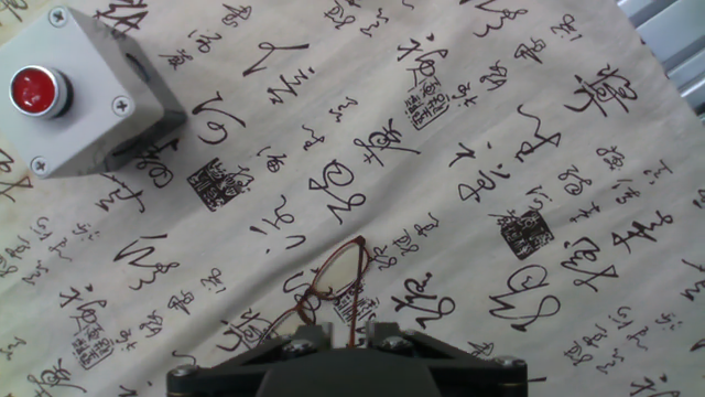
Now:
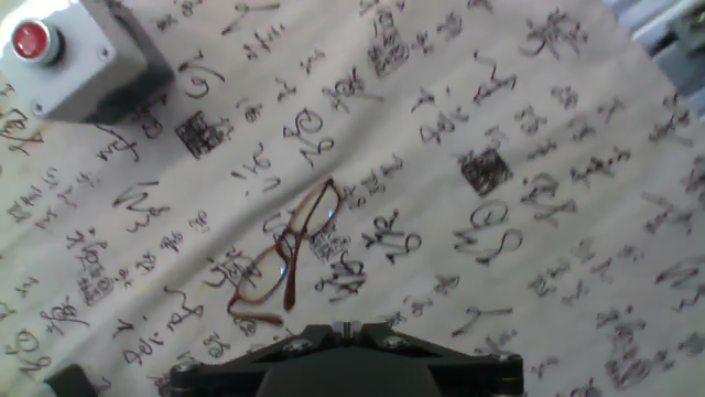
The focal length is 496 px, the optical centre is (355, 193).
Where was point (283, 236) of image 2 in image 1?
[305, 297]
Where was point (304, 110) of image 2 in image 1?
[333, 162]
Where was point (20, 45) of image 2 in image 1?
[21, 96]
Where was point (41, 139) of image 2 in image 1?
[30, 184]
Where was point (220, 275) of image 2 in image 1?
[235, 338]
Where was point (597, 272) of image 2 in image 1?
[633, 341]
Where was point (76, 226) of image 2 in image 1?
[71, 282]
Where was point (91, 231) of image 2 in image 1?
[89, 287]
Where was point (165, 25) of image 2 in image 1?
[178, 62]
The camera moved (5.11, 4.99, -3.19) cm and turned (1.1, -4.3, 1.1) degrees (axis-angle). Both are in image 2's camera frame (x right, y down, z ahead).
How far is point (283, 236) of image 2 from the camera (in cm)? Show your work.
Same point in image 1: (305, 297)
Lens distortion: small
With the camera's turn undone = (305, 297) rotated by (-1.1, 4.3, -1.1) degrees = (344, 307)
Disparity in y = 307 − 236 = 71 px
Pixels from centre = 307 − 193 = 114 px
Depth = (focal length × move down − pixels from centre × move ahead) ÷ disparity = (496 × 4.99 − 114 × (-3.19)) ÷ 71 = (2475.04 − (-363.66)) ÷ 71 = 2838.7 ÷ 71 = 40.0 cm
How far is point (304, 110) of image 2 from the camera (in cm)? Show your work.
Same point in image 1: (333, 162)
Lens distortion: small
With the camera's turn undone = (333, 162) rotated by (-1.1, 4.3, -1.1) degrees = (370, 172)
Disparity in x = 370 − 304 = 66 px
Pixels from centre = 370 − 355 = 15 px
Depth = (focal length × move right − pixels from centre × move ahead) ÷ disparity = (496 × 5.11 − 15 × (-3.19)) ÷ 66 = (2534.56 − (-47.85)) ÷ 66 = 2582.41 ÷ 66 = 39.1 cm
